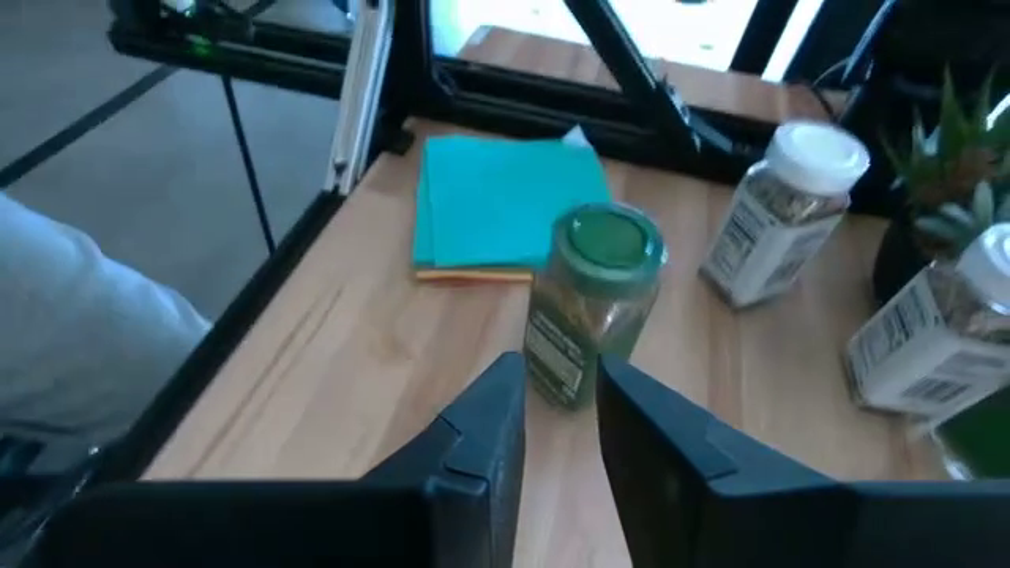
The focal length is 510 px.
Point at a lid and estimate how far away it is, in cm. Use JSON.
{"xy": [815, 156], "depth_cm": 24.6}
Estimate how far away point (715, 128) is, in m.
0.421
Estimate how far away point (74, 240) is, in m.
0.359
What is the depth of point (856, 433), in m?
0.271
